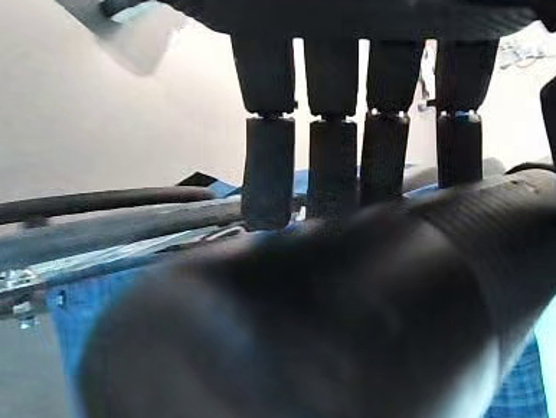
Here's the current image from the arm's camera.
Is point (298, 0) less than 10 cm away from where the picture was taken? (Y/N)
Y.
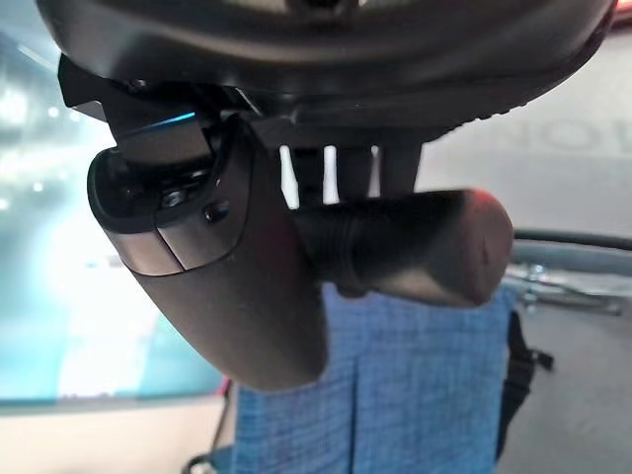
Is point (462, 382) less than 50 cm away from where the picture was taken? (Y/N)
Y.
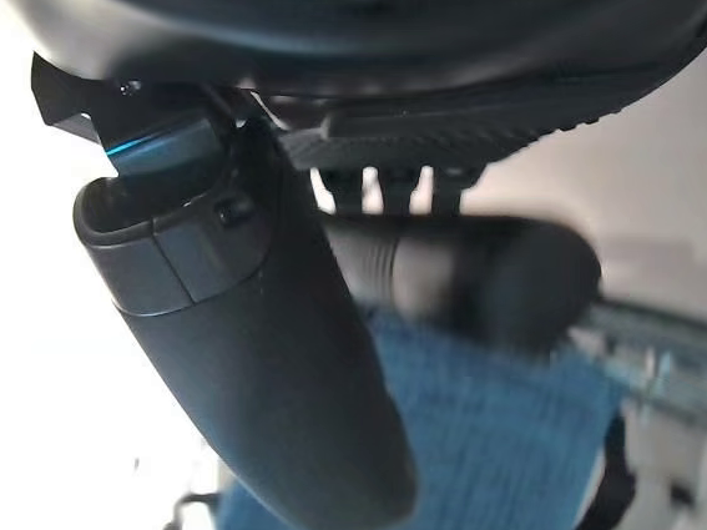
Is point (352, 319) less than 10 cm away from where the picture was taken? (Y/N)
Y.
